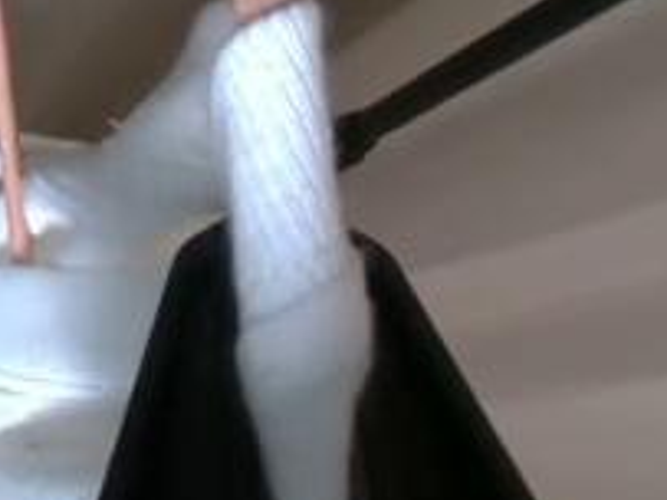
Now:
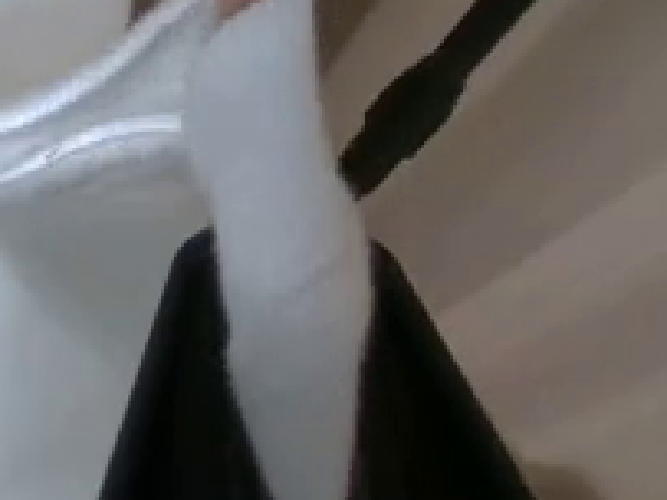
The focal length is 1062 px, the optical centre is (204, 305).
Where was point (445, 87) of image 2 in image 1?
[371, 137]
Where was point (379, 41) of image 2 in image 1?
[356, 61]
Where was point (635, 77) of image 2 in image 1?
[547, 167]
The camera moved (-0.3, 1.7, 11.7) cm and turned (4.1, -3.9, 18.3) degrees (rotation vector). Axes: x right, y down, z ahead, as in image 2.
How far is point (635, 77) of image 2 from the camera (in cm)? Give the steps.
Same point in image 1: (547, 167)
Lens distortion: small
With the camera's turn undone = (547, 167) rotated by (-4.1, 3.9, -18.3) degrees = (573, 127)
Parallax in x = 573 - 635 = -62 px
Pixels from centre = 573 - 204 = 369 px
Depth = (focal length * move right - pixels from centre * move ahead) / parallax = (1062 * (-0.3) - 369 * 11.7) / (-62) = (-318.6 - 4317.3) / (-62) = -4635.9 / (-62) = 74.8 cm
